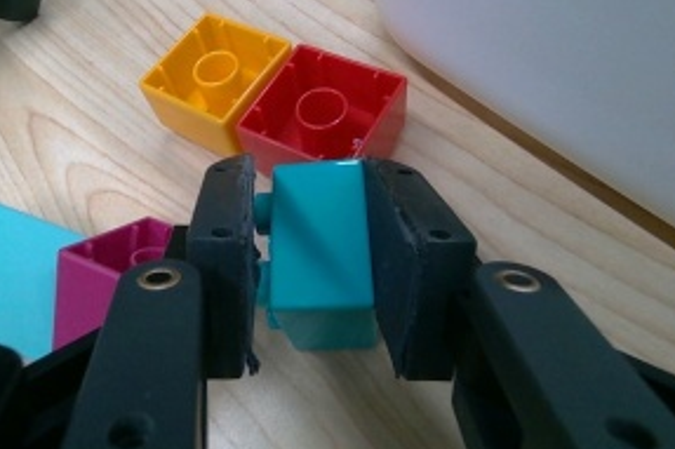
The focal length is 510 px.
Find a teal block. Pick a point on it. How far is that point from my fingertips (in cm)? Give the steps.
Where the fingertips would meet: pixel (307, 212), depth ≈ 11.2 cm
Teal block: pixel (318, 243), depth ≈ 9.0 cm
Forward = object depth - fingertip depth = 9.0 - 11.2 = -2.2 cm
Right of the fingertips ≈ 0.0 cm
Down from the fingertips ≈ 0.4 cm
Distance = √(forward² + right² + down²) = √((-2.2)² + 0.0² + 0.4²) = 2.2 cm
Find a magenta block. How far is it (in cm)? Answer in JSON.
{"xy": [85, 285], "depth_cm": 9.1}
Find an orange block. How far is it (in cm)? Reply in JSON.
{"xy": [212, 81], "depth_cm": 14.6}
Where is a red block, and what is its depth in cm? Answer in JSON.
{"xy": [325, 116], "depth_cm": 13.2}
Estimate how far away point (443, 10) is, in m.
0.118
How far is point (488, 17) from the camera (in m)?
0.109
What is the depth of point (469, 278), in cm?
7.2
